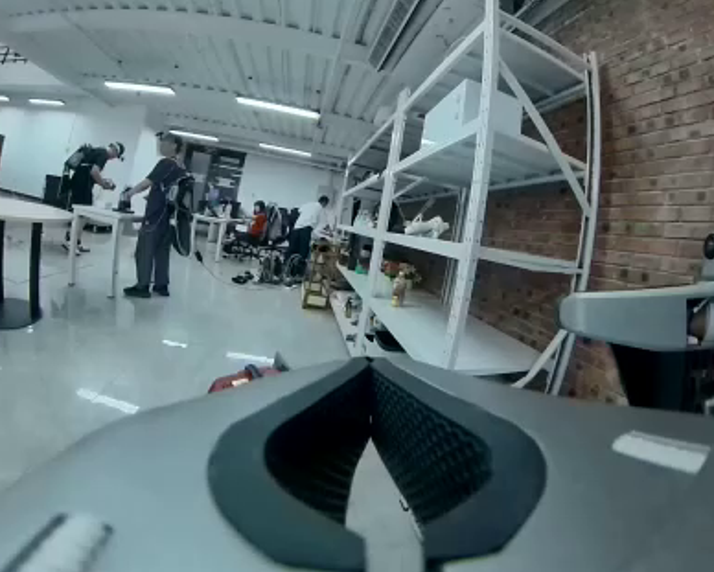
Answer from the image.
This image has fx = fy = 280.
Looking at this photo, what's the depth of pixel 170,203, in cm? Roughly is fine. 222 centimetres
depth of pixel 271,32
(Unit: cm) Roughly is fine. 193 centimetres
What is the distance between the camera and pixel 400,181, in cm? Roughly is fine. 190 centimetres
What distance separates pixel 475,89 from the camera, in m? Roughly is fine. 0.88 metres
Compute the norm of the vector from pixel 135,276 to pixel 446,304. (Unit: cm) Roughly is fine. 336 centimetres
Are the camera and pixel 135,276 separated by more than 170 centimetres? yes
